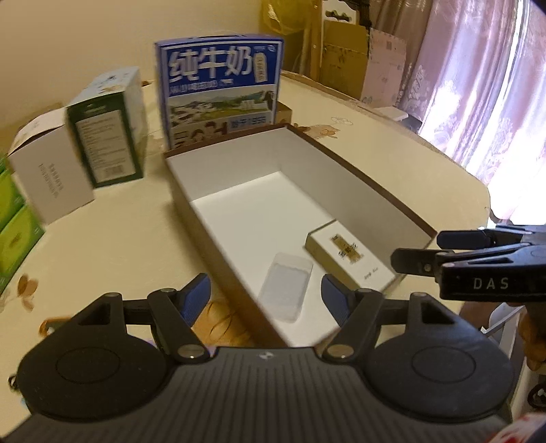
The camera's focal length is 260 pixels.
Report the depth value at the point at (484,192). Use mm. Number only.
594
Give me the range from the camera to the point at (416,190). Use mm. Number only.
552
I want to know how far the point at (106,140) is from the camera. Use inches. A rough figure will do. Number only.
16
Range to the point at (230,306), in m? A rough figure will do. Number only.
0.32
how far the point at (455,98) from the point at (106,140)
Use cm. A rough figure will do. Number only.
178
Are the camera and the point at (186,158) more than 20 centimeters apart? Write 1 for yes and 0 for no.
1
